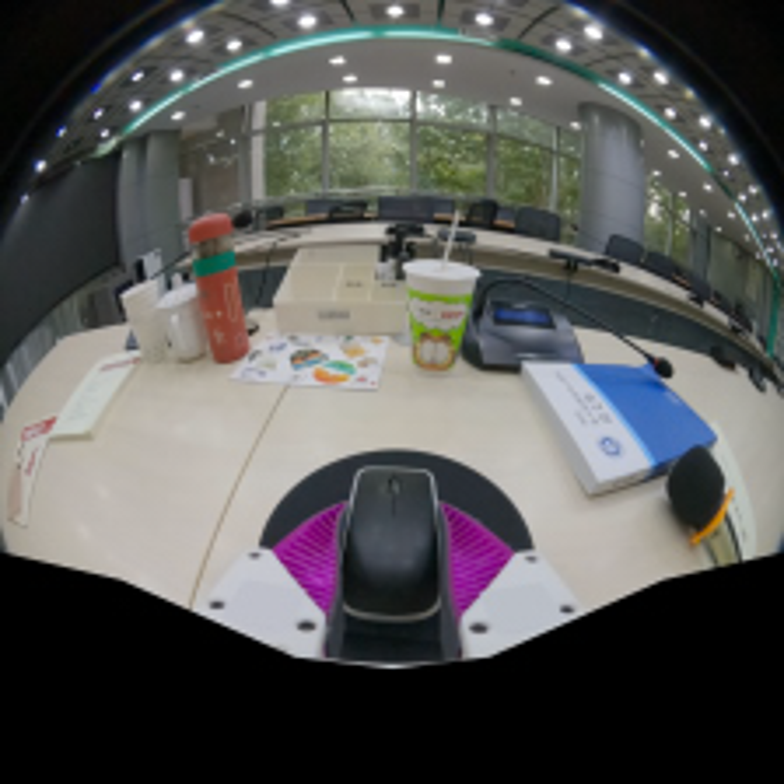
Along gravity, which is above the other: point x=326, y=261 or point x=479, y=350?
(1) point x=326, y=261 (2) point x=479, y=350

1

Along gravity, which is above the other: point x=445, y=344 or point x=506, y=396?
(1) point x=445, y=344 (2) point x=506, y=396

1

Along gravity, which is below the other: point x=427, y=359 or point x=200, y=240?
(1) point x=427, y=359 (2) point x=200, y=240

1

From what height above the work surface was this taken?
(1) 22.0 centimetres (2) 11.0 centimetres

1

